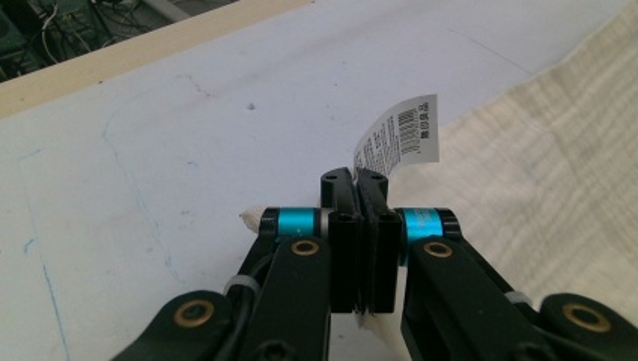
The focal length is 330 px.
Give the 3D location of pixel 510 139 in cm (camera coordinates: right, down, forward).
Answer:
(12.7, -2.7, 21.5)

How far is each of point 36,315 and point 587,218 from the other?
0.29m

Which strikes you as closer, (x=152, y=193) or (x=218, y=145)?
(x=152, y=193)

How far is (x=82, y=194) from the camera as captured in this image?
0.632 ft

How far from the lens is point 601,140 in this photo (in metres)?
0.21

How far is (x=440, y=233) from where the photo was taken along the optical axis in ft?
0.27

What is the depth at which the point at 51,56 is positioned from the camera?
1.19 metres

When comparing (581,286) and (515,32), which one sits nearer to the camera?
(581,286)

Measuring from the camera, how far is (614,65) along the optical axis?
0.26 m

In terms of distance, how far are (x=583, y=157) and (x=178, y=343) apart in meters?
0.25

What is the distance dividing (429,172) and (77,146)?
228mm

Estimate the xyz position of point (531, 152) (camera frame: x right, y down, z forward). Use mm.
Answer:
(137, -18, 208)

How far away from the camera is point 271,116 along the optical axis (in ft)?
0.74

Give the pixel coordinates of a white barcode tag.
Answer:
(399, 139)

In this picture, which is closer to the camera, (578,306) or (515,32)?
(578,306)

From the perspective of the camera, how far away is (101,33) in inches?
51.18

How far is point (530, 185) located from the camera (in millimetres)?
194

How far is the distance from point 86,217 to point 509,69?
0.31 meters
